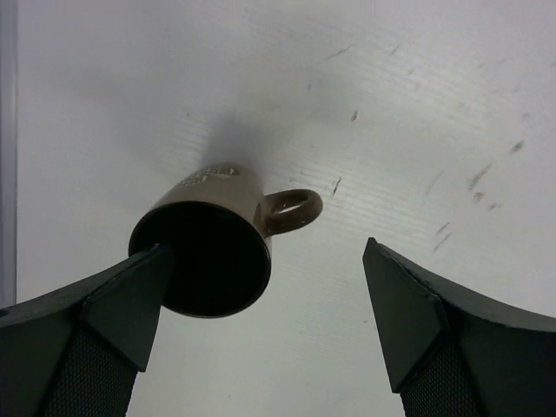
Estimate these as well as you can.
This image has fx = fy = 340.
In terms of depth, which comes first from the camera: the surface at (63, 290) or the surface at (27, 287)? surface at (63, 290)
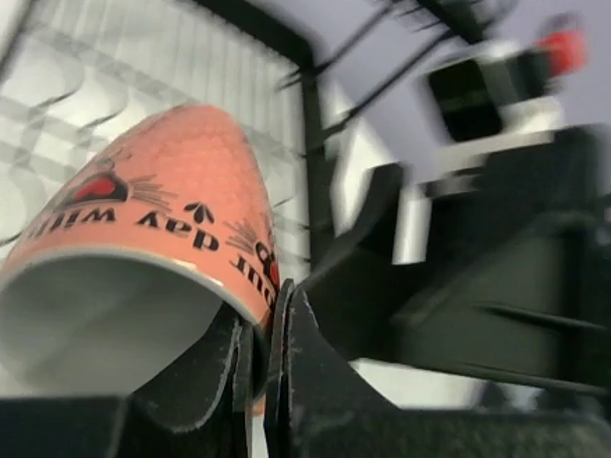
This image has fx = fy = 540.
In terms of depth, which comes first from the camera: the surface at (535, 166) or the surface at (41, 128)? surface at (535, 166)
